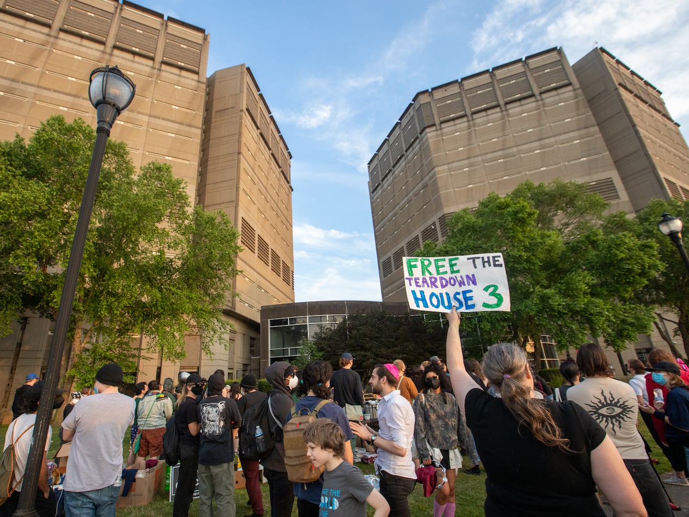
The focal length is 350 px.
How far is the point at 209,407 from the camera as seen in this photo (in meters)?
4.67

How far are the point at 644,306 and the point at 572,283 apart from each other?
27.6ft

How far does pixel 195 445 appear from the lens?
189 inches

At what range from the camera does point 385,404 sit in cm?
365

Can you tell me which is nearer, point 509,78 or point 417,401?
point 417,401

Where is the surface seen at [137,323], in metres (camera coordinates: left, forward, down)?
(11.16, 18.52, 3.52)

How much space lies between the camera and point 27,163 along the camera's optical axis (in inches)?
674

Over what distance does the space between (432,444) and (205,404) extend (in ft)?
10.3

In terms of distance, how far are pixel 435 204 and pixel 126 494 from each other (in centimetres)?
3960

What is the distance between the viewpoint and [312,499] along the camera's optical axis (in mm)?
3055

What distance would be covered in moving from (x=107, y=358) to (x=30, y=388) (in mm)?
16787

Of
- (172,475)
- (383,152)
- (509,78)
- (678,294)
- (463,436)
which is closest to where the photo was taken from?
(463,436)

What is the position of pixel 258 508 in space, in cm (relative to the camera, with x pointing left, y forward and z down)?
(123, 490, 354)

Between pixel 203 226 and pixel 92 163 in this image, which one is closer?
pixel 92 163

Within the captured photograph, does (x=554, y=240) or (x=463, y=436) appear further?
(x=554, y=240)

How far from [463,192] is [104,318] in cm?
3592

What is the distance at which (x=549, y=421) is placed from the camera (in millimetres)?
1649

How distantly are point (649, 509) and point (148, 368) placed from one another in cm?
2766

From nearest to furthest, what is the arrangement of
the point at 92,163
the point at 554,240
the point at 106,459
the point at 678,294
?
the point at 106,459 → the point at 92,163 → the point at 554,240 → the point at 678,294

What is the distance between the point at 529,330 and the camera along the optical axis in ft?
68.1

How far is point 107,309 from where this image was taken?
55.0ft

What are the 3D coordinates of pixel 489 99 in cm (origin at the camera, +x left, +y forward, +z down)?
(-1746, 4212, -1924)

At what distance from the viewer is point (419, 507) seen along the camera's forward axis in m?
5.52
